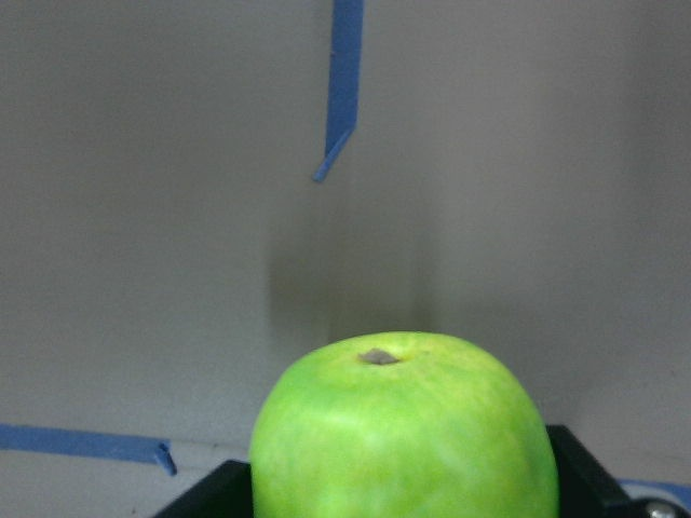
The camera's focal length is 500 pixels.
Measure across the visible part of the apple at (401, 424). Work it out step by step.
Actual size ≈ 8.7 cm
Edges: (255, 424), (543, 424)
Size in pixels = 543 - 255 = 288 px
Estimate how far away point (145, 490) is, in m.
0.19
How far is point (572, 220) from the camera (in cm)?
16.3
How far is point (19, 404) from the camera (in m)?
0.19
